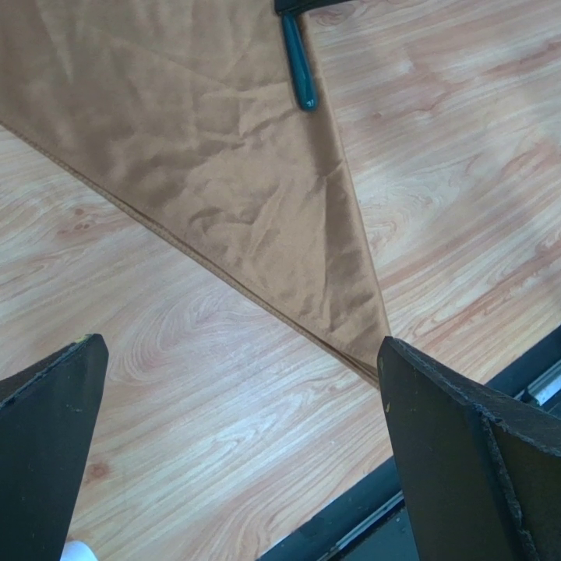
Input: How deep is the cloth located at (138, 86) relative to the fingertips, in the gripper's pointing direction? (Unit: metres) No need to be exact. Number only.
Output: 0.28
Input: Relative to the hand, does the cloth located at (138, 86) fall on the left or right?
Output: left
